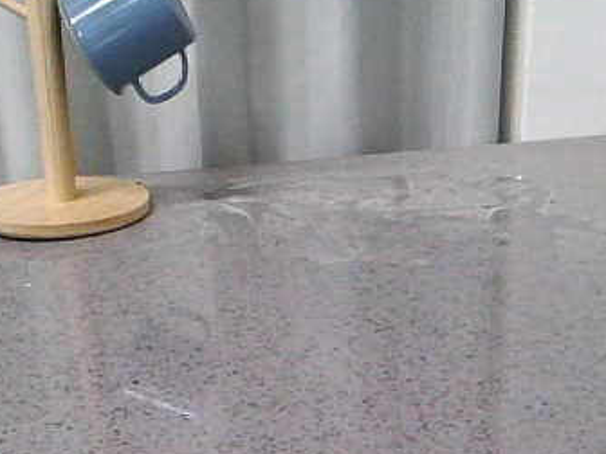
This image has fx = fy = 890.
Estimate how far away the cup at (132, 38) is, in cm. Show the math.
Real size ≈ 6.9 cm
Edges: (91, 62), (184, 9)
Size in the image = √((184 − 91)² + (62 − 9)²) = 107 px
Distance from the camera = focal length × real size ÷ size in the image = 890 × 6.9 ÷ 107 = 57.4 cm
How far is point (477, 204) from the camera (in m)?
0.621
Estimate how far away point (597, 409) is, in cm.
34.6
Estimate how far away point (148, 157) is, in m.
0.792
